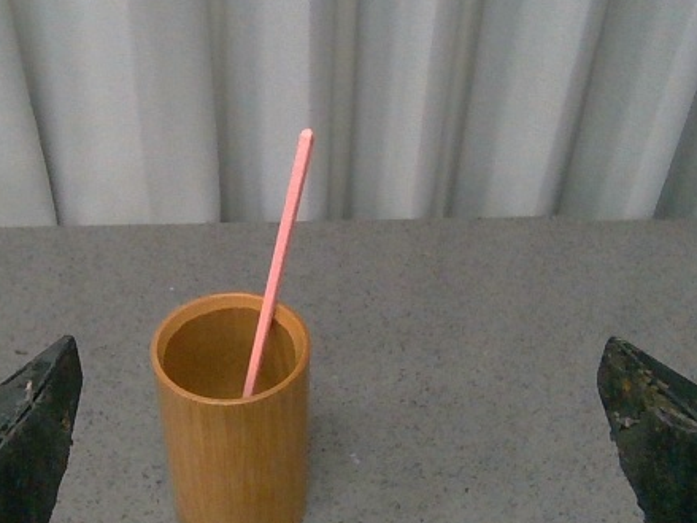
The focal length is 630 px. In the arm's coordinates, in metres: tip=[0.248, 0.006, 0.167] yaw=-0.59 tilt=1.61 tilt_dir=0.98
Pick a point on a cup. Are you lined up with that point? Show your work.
Cup: pixel (237, 450)
Where the gripper would land if it went straight down: below the picture
Gap right in the picture ≈ -0.031 m
Gap up in the picture ≈ 0.137 m
Picture right, in the arm's axes = (cos(yaw), sin(yaw)) = (cos(-0.59), sin(-0.59)) = (0.831, -0.556)
Picture up, in the arm's axes = (-sin(yaw), cos(yaw)) = (0.556, 0.831)
Move = gap right × picture right + gap up × picture up = -0.031 × (0.831, -0.556) + 0.137 × (0.556, 0.831) = (0.050, 0.131) m
Goal = tip + move = (0.248, 0.006) + (0.050, 0.131) = (0.298, 0.137) m
Distance to move = √(0.050² + 0.131²) = 0.140 m
Lined up (within 0.02 m)? 0.140 ≥ 0.02, so no
